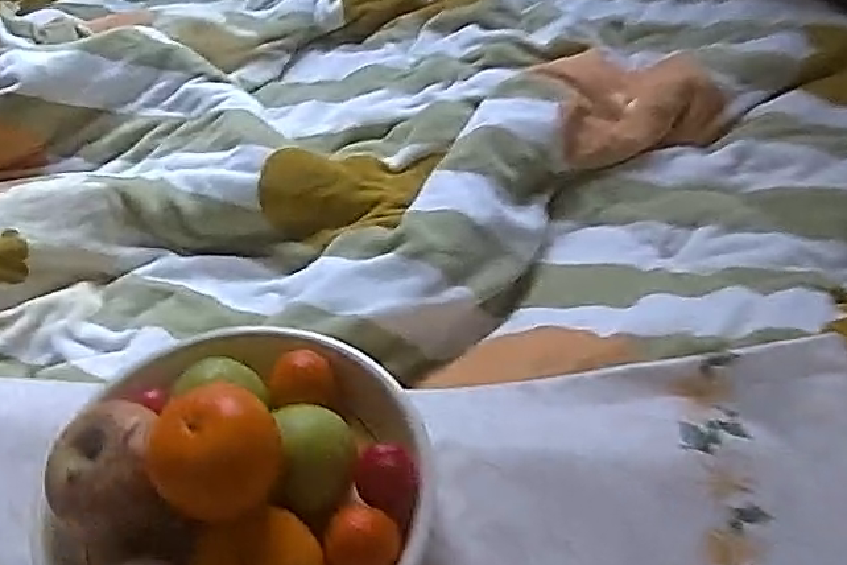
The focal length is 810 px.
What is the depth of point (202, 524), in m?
0.320
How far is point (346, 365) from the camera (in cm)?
40.5
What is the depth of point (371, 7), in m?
1.063
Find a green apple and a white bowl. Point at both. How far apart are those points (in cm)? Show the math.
Green apple: at (315, 438), depth ~ 35.1 cm
White bowl: at (375, 396), depth ~ 39.9 cm
Offset across the image ~ 2.5 cm
Depth offset = 39.9 - 35.1 = 4.8 cm
Straight-line distance = sqrt(offset across the image**2 + depth offset**2) = sqrt(2.5**2 + 4.8**2) = 5.4 cm
